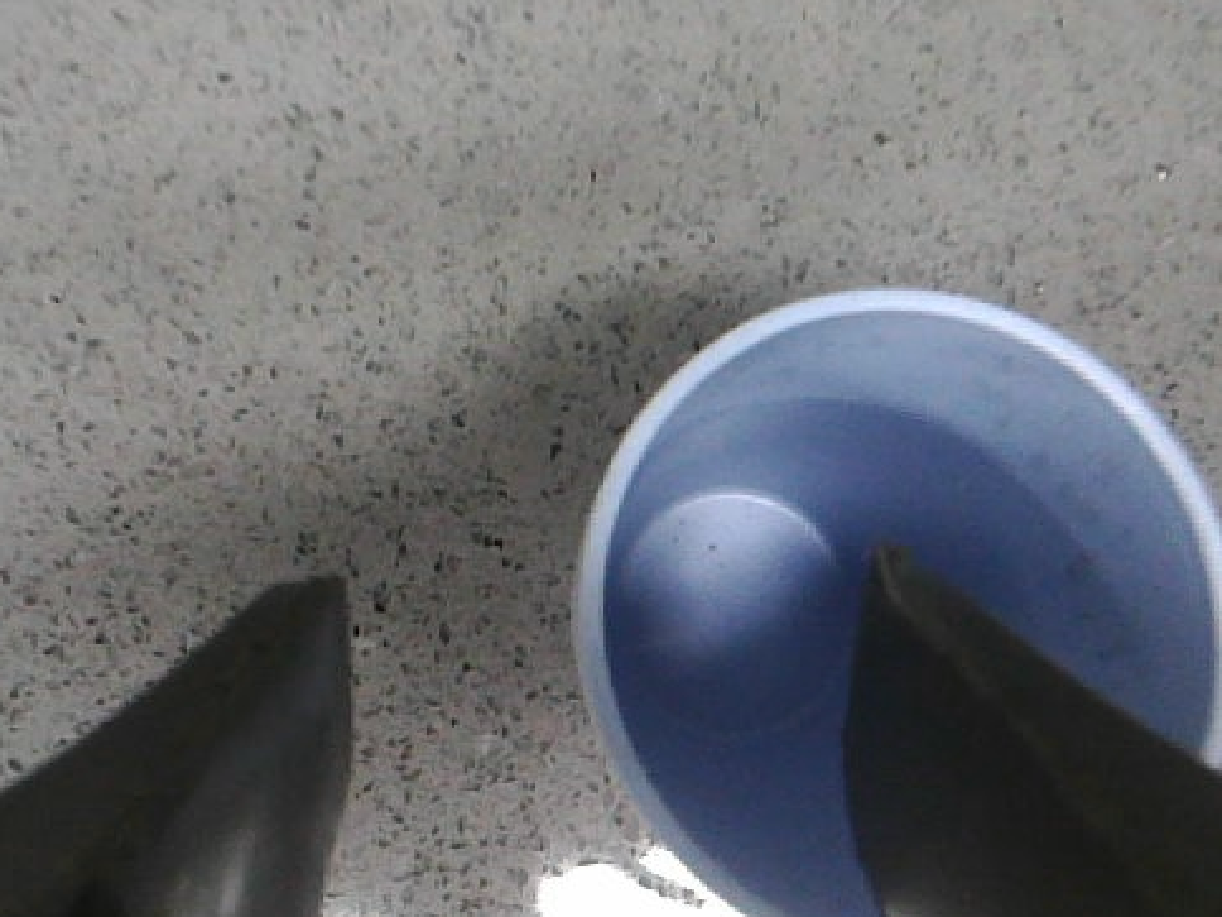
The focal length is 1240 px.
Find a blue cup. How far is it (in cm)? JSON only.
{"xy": [927, 423], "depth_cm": 19.2}
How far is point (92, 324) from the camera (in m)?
0.247
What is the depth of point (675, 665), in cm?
24.3
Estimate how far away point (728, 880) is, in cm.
13.6
